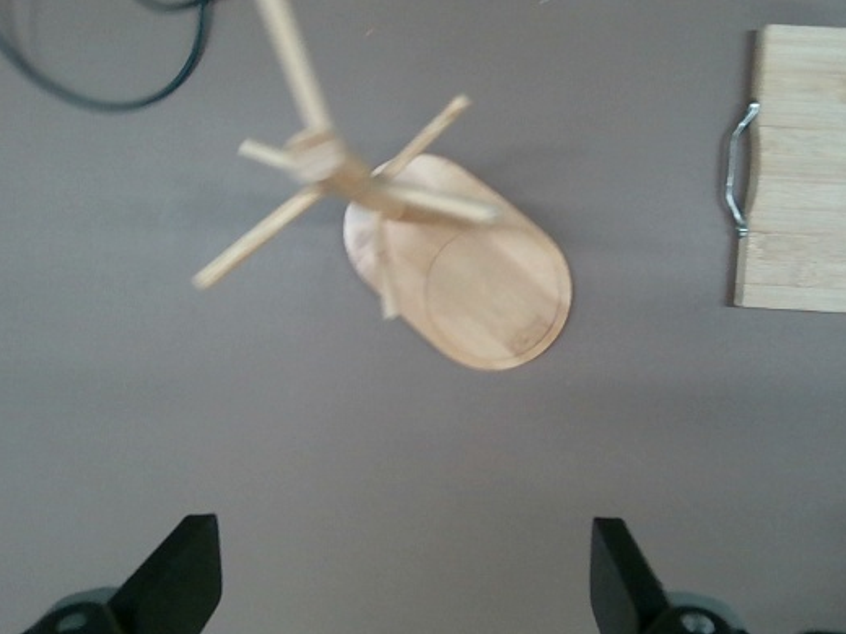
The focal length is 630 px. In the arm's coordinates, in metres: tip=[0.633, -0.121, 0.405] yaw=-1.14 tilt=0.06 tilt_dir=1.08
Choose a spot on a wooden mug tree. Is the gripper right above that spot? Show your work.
Wooden mug tree: at (456, 260)
Where the gripper would land: (451, 367)
Gap right in the picture ≈ 0.007 m
Gap up in the picture ≈ 0.095 m
Picture right, in the arm's axes = (cos(yaw), sin(yaw)) = (cos(-1.14), sin(-1.14)) = (0.418, -0.909)
Picture up, in the arm's axes = (-sin(yaw), cos(yaw)) = (0.909, 0.418)
Move = gap right · picture right + gap up · picture up = 0.007 · (0.418, -0.909) + 0.095 · (0.909, 0.418) = (0.089, 0.033) m
Goal = tip + move = (0.633, -0.121) + (0.089, 0.033) = (0.722, -0.088) m
Distance to move = √(0.089² + 0.033²) = 0.095 m
Lined up (within 0.02 m)? 0.095 ≥ 0.02, so no
